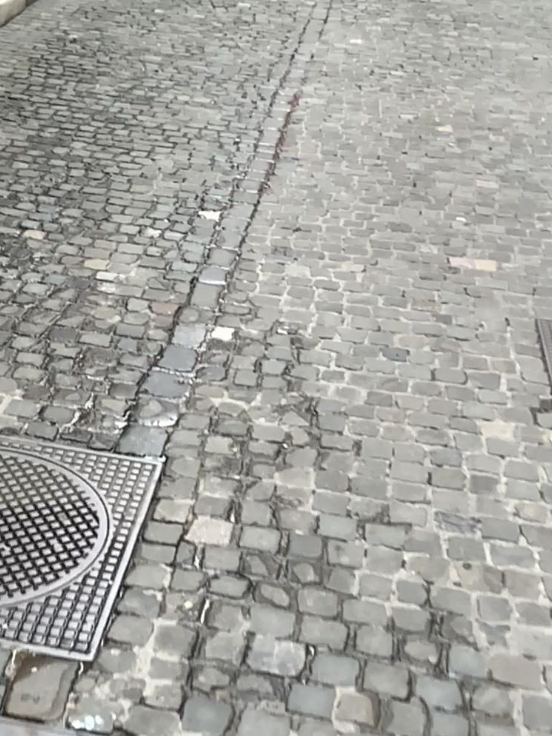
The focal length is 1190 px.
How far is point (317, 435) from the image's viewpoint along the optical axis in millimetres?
3361

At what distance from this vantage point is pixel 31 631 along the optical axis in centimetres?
249

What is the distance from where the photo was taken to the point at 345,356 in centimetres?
381

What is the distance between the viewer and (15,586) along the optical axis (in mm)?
2619

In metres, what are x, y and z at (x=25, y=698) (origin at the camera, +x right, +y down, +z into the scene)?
(-0.49, 0.65, 2.32)

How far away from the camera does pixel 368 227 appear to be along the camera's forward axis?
4829 mm

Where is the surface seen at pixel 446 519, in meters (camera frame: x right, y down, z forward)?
(0.43, 0.38, 3.04)

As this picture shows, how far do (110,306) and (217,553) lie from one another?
1.37 meters

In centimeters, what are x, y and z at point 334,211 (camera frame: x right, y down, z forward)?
(24, -65, 496)

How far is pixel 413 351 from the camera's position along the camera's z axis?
3.88 metres

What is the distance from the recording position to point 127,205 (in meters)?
4.77

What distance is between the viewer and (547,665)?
8.47ft

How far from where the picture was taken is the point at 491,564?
2.89m
